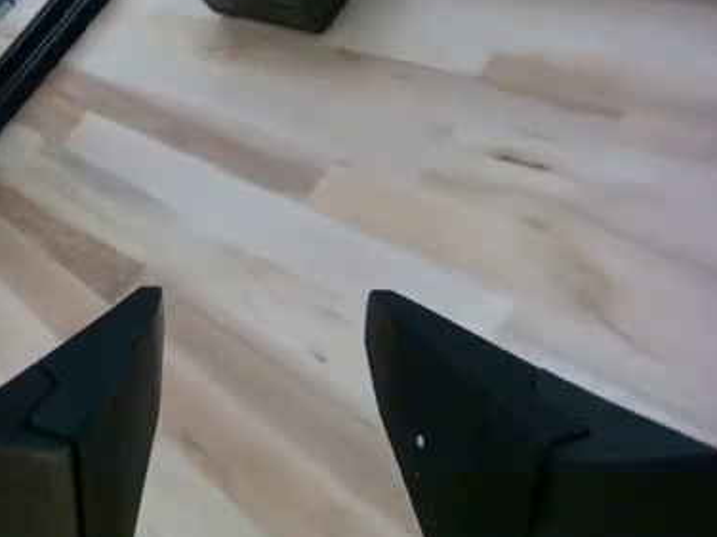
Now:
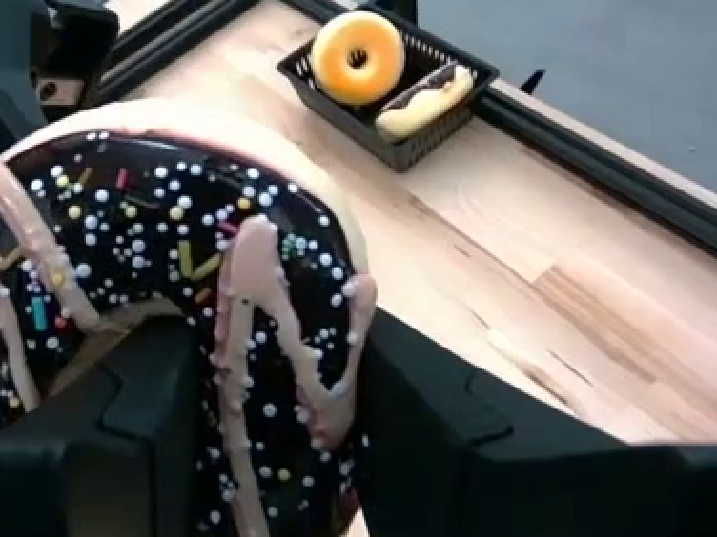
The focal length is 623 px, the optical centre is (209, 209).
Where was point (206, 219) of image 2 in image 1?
moved
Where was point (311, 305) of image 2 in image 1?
moved
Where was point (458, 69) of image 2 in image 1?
out of view
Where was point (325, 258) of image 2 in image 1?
moved
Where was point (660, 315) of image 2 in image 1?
[613, 54]
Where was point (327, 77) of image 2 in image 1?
out of view
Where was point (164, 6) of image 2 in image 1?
out of view
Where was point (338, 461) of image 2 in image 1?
moved
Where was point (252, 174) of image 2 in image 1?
out of view
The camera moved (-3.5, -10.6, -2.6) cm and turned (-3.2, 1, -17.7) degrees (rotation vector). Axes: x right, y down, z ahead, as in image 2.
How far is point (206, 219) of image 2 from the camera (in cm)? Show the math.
Match in image 1: it moved, so can't triangulate
Estimated depth ≈ 8.2 cm
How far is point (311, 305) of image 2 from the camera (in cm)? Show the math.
Match in image 1: it moved, so can't triangulate
Estimated depth ≈ 8.0 cm
